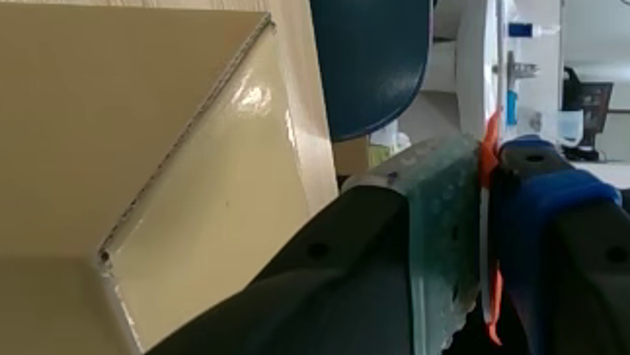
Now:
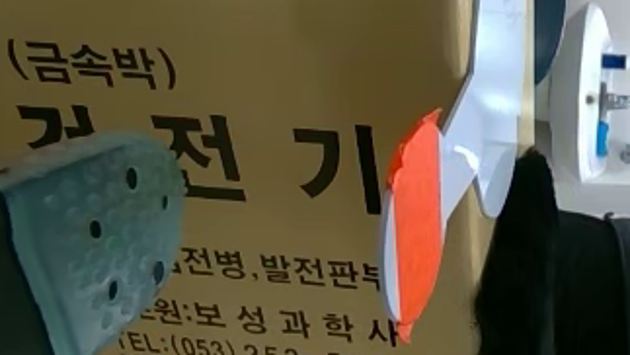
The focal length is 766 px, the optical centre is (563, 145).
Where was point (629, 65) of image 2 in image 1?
[535, 33]
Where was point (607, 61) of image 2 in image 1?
[514, 29]
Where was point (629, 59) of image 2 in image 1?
[535, 27]
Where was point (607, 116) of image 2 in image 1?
[515, 84]
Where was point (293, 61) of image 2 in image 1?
out of view
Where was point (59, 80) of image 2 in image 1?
out of view
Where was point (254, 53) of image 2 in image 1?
out of view
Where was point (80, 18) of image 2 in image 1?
out of view
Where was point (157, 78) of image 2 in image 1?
out of view
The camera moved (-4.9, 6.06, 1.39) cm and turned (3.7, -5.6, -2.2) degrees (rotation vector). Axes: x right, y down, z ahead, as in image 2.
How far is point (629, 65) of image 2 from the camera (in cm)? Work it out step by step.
In image 1: (535, 33)
Lens distortion: small
Without the rotation = (535, 33) rotated by (-3.7, 5.6, 2.2) degrees = (613, 83)
Disparity in y = 83 − 65 = 18 px
Pixels from centre = 83 − 145 = -62 px
Depth = (focal length × move down − pixels from centre × move ahead) / disparity = (766 × 6.06 − (-62) × 1.39) / 18 = (4641.96 − (-86.18)) / 18 = 4728.14 / 18 = 262.7 cm
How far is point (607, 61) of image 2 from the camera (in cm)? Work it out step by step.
In image 1: (514, 29)
Lens distortion: small
Without the rotation = (514, 29) rotated by (-3.7, 5.6, 2.2) degrees = (593, 79)
Disparity in y = 79 − 61 = 18 px
Pixels from centre = 79 − 145 = -66 px
Depth = (focal length × move down − pixels from centre × move ahead) / disparity = (766 × 6.06 − (-66) × 1.39) / 18 = (4641.96 − (-91.74)) / 18 = 4733.7 / 18 = 263.0 cm
